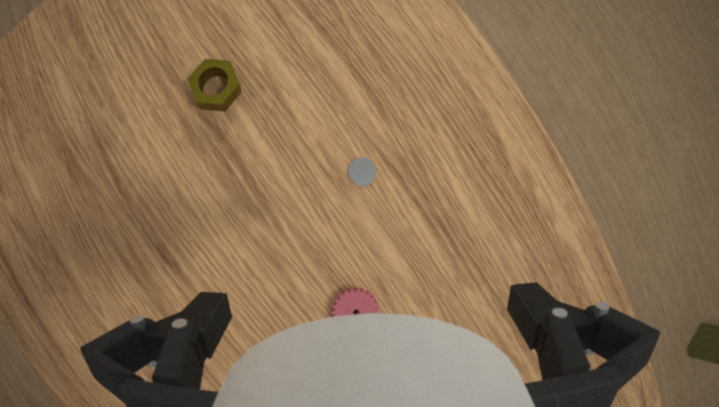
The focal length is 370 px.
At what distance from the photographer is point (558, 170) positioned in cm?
35.8

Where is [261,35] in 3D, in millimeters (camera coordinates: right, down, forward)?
(-87, -150, 303)

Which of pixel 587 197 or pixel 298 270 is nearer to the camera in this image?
pixel 298 270

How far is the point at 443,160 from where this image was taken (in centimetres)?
33.0

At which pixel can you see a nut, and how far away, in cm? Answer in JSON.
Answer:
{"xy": [209, 73], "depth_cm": 28.2}

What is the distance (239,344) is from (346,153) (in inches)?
7.30

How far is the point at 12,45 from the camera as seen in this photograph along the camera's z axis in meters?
0.25

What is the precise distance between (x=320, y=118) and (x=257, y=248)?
120 millimetres

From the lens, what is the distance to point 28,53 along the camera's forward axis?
0.826ft

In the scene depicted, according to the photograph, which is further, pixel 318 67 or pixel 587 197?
pixel 587 197

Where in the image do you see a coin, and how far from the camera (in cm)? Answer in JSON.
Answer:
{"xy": [362, 171], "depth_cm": 31.3}

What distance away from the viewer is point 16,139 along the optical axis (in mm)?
248

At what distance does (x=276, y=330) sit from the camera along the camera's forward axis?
293 millimetres

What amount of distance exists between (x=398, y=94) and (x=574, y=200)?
22.3 centimetres

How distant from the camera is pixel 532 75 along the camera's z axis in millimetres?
1130

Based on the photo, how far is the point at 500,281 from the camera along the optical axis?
13.25 inches

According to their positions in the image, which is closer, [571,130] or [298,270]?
[298,270]

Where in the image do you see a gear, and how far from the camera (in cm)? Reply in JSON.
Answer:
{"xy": [353, 303], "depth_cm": 29.6}

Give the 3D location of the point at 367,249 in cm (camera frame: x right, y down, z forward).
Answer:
(0.7, 3.9, 31.2)

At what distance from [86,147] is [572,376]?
0.36m
